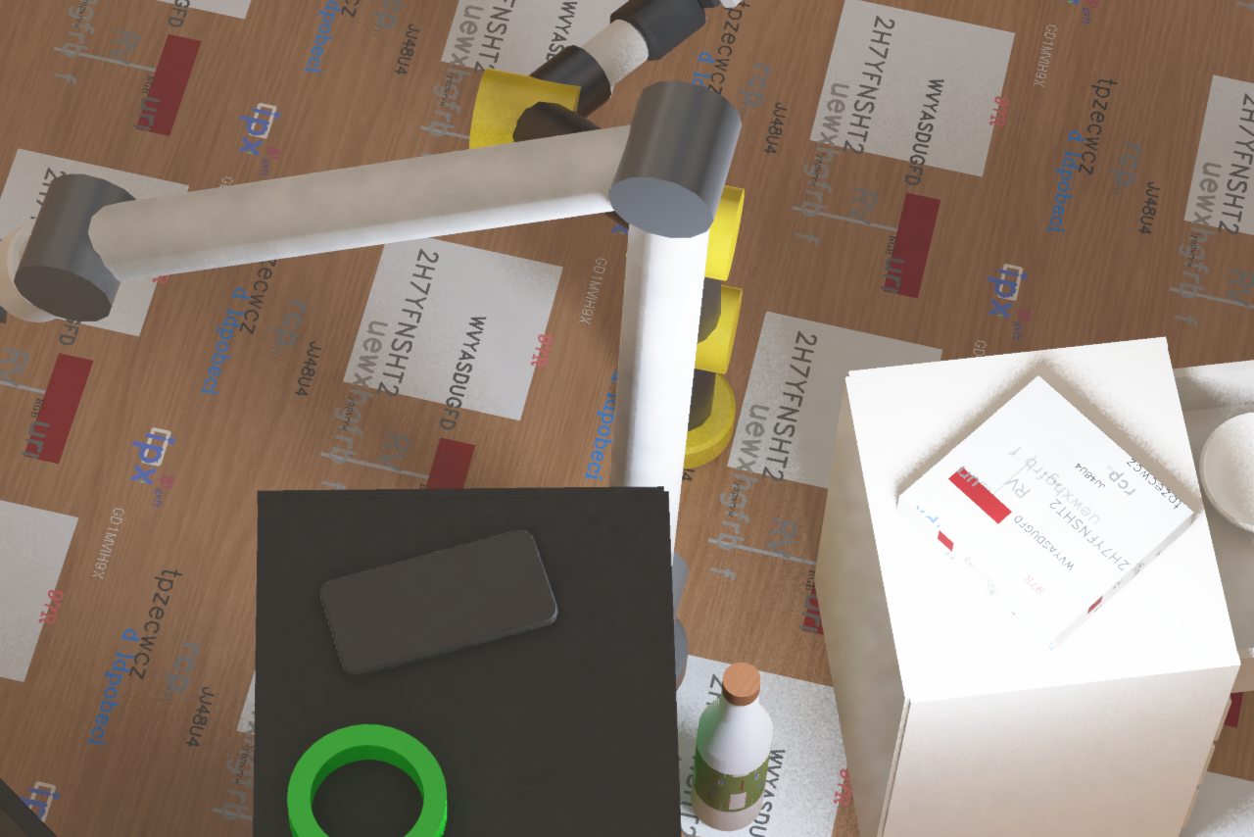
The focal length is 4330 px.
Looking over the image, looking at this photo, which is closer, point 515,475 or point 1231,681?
point 1231,681

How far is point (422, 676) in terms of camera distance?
2.954m

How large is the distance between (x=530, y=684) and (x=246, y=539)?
2.568 feet

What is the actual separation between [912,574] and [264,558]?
55.6cm

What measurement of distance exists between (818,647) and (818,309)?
0.329 m

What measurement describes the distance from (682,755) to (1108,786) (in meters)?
0.375

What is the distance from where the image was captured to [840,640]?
3566mm

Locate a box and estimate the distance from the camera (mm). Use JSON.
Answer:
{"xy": [1044, 512], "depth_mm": 3291}

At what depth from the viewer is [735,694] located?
11.083 ft

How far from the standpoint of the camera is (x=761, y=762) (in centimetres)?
347.2

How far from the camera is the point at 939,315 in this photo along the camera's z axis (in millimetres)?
3814

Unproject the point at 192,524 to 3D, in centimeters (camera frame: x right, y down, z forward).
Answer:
(-37.1, 9.1, 369.3)

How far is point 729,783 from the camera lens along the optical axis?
3.487 m

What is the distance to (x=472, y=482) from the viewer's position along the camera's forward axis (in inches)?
146.48

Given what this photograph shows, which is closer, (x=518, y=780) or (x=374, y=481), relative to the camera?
(x=518, y=780)

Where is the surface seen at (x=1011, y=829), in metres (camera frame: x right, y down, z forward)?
(0.310, 0.331, 3.490)

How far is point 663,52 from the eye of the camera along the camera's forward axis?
11.618 feet

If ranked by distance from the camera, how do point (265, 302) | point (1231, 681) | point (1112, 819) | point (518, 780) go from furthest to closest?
point (265, 302)
point (1112, 819)
point (1231, 681)
point (518, 780)
